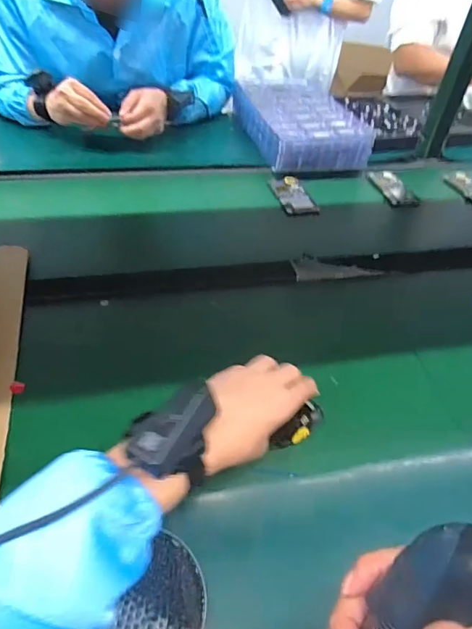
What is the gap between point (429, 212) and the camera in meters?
1.024

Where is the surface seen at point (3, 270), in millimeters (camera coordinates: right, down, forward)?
(-324, -61, 611)

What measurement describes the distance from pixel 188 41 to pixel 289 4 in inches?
17.17

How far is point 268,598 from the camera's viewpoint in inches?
15.00

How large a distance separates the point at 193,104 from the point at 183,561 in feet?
3.017

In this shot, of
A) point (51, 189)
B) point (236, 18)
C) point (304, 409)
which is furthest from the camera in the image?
point (236, 18)

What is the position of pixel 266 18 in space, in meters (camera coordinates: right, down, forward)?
(0.095, -0.924, 1.365)

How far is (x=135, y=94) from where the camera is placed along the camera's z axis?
2.992 feet

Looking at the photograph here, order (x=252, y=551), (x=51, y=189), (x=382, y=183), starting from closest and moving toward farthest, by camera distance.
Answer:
(x=252, y=551) < (x=51, y=189) < (x=382, y=183)

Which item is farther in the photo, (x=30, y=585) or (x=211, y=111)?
(x=211, y=111)

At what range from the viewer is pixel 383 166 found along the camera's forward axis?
1.111 metres

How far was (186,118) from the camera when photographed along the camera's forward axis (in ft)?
3.416

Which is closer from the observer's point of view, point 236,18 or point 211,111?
point 211,111

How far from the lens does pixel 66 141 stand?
95.9 cm

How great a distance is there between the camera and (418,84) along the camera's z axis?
1.455m

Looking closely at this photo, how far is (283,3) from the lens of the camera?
1250 mm

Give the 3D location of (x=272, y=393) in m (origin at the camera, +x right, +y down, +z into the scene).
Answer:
(0.035, 0.073, 0.413)

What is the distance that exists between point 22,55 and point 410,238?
975 millimetres

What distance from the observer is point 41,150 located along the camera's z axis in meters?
0.980

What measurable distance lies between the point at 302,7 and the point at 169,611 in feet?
4.886

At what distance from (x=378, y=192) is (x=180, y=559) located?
2.604 feet

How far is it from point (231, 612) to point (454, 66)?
39.32 inches

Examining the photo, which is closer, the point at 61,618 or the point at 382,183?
the point at 61,618
